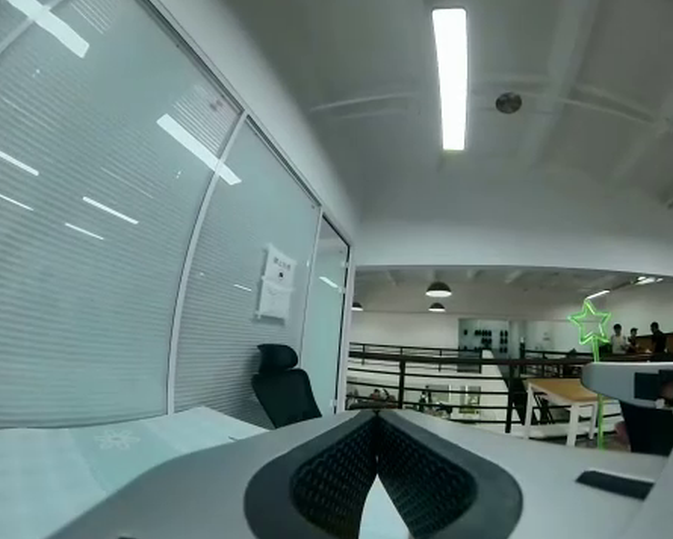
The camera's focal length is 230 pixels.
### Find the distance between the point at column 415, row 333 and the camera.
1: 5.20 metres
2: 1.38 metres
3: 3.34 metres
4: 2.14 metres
1

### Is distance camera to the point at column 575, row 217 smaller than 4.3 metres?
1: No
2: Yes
2

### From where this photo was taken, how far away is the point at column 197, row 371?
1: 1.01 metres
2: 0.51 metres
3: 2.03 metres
1

